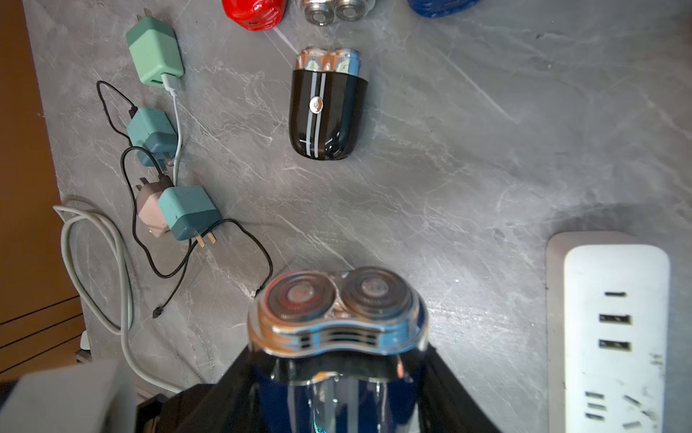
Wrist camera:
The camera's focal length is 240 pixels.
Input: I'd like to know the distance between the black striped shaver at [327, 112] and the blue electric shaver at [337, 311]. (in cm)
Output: Roughly 13.1 centimeters.
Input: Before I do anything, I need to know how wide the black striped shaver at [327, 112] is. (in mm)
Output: Probably around 52 millimeters.
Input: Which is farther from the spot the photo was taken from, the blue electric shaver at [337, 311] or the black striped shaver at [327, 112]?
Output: The black striped shaver sits farther back.
